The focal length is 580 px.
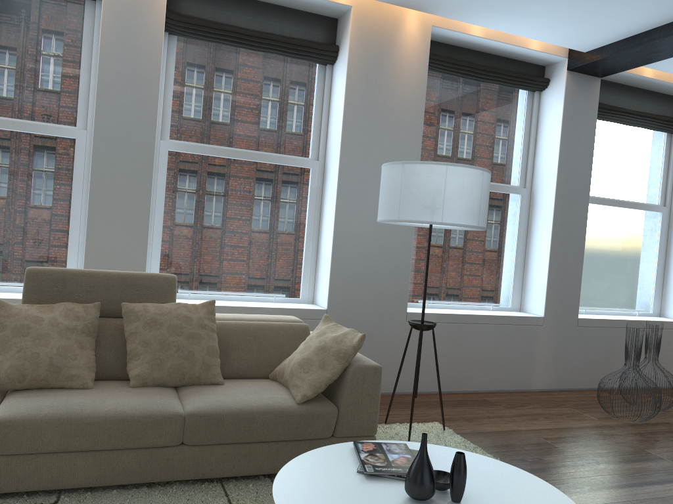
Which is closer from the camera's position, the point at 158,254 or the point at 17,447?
the point at 17,447

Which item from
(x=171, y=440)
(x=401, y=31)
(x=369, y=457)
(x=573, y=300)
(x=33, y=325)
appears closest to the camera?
(x=369, y=457)

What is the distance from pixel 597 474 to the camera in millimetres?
3349

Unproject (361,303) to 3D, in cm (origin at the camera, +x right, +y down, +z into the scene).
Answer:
(20, 41, 460)

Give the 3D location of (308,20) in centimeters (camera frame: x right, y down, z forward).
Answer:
(-22, -184, 461)

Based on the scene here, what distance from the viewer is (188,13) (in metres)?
4.29

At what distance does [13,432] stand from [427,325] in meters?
2.32

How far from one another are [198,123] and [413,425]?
2708 millimetres

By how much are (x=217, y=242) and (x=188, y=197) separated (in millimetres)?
403

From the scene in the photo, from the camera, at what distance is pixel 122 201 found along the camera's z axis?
392 centimetres

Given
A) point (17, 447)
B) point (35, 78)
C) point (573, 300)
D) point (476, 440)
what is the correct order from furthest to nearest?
point (573, 300) → point (35, 78) → point (476, 440) → point (17, 447)

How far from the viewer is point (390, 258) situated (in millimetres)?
4668

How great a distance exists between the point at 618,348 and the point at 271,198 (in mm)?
3626

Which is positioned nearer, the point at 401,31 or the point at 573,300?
the point at 401,31

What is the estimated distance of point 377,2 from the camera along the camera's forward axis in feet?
14.8

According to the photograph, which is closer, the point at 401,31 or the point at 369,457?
the point at 369,457

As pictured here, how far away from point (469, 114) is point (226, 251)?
2.53 metres

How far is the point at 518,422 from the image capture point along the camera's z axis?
4.25 metres

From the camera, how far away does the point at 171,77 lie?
434 cm

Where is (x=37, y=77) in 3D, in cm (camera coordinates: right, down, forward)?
(-207, -121, 403)

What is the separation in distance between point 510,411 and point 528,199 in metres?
2.06

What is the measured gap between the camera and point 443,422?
12.6 feet

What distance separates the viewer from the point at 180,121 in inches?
173
